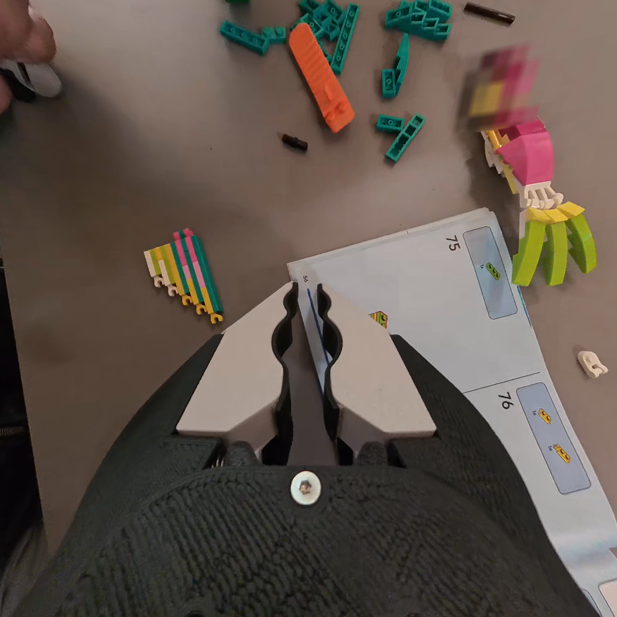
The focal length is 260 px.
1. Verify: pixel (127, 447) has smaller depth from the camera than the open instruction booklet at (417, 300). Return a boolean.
True
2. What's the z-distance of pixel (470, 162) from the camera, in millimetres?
162
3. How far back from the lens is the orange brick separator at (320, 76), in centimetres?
15.8
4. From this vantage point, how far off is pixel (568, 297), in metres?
0.153
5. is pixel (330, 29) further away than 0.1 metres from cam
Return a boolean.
True
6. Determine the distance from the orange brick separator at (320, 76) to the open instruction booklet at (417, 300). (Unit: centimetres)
14.8
